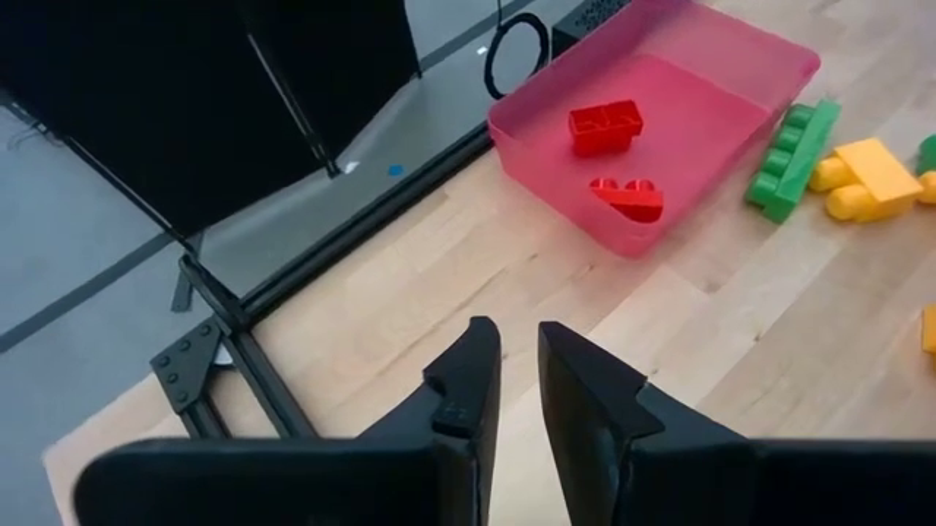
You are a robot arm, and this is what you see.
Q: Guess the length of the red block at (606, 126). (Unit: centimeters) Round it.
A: 7
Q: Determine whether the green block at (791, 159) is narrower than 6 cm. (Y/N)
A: Y
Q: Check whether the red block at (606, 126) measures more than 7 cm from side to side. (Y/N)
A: N
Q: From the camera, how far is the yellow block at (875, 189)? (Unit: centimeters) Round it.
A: 38
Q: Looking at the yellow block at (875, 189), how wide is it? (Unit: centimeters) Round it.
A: 7
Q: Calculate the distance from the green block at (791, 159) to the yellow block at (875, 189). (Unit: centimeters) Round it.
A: 6
